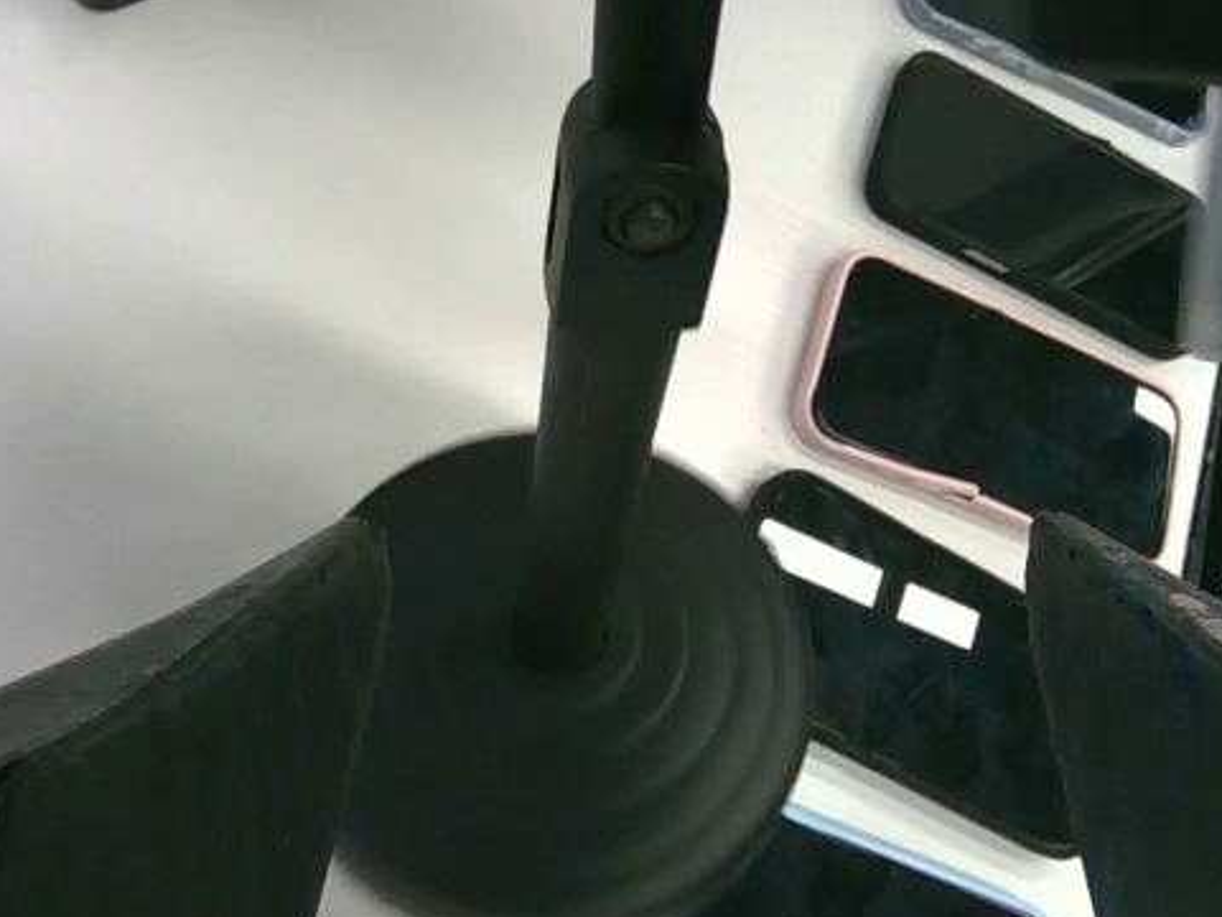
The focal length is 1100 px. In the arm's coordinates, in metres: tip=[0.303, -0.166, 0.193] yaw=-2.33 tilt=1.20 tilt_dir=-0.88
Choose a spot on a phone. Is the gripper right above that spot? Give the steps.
Phone: at (996, 184)
Where the gripper would land: (510, 652)
Offset right in the image ≈ 0.174 m
Offset up in the image ≈ 0.177 m
Image right, in the arm's axes = (cos(yaw), sin(yaw)) = (cos(-2.33), sin(-2.33)) = (-0.688, -0.725)
Image up, in the arm's axes = (-sin(yaw), cos(yaw)) = (0.725, -0.688)
Move = offset right * image right + offset up * image up = 0.174 * (-0.688, -0.725) + 0.177 * (0.725, -0.688) = (0.009, -0.248) m
Target = tip + move = (0.303, -0.166) + (0.009, -0.248) = (0.312, -0.414) m
Distance to move = sqrt(0.009^2 + (-0.248)^2) = 0.248 m
Lined up (within 0.02 m)? 0.248 >= 0.02, so no
